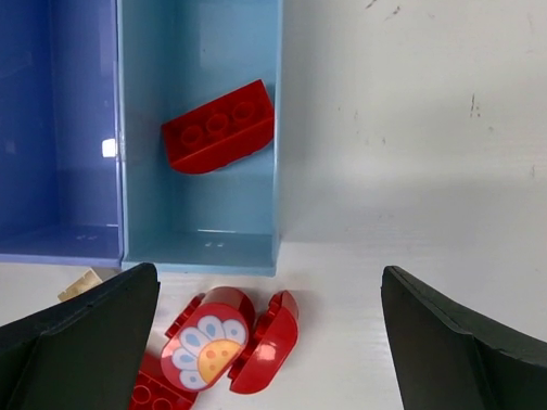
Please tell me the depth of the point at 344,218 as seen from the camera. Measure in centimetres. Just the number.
26.7
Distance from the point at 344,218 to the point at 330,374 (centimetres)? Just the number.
10.7
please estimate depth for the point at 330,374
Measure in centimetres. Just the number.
28.1
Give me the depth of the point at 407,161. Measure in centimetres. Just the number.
26.0
